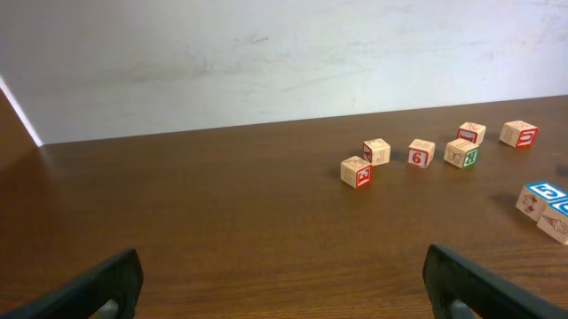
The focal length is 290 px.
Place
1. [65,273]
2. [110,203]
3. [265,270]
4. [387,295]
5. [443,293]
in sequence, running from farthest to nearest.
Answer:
1. [110,203]
2. [65,273]
3. [265,270]
4. [387,295]
5. [443,293]

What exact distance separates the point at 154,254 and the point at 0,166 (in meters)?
0.475

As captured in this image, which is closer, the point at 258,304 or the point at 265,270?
the point at 258,304

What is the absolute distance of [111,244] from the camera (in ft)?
1.152

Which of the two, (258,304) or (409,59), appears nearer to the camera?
(258,304)

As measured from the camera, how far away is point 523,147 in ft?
1.484

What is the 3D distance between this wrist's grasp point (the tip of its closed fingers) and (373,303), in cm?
20.2

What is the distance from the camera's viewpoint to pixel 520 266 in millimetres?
273

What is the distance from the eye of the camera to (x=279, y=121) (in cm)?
63.1

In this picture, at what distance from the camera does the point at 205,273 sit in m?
0.301

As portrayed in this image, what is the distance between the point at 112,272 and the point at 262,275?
23.2 centimetres

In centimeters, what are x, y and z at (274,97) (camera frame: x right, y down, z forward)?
(-2.2, -13.2, 60.3)

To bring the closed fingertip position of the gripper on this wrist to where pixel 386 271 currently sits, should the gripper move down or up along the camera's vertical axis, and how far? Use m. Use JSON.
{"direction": "down", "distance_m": 0.076}

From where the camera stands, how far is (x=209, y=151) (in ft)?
1.773

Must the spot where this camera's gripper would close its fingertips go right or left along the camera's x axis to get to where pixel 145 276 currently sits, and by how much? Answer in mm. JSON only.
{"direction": "left", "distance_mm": 148}

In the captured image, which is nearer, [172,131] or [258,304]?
[258,304]

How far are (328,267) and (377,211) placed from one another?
10.7 cm

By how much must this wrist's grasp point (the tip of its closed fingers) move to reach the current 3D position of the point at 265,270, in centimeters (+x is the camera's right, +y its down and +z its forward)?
(-1.9, 8.1, 20.2)

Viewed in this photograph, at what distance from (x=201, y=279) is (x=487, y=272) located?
0.277m

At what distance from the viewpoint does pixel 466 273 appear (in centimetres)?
7.5

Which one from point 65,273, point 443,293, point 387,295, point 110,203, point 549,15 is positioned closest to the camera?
point 443,293

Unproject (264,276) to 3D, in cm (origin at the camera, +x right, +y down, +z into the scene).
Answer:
(-2.2, 11.8, 29.1)

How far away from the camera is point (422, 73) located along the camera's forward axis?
1.916 ft

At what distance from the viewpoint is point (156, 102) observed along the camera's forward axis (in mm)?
603

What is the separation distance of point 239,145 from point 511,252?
42.9 cm

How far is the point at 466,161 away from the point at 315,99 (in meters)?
0.307

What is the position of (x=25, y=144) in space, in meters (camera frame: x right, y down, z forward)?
(-0.561, -0.033, 0.615)
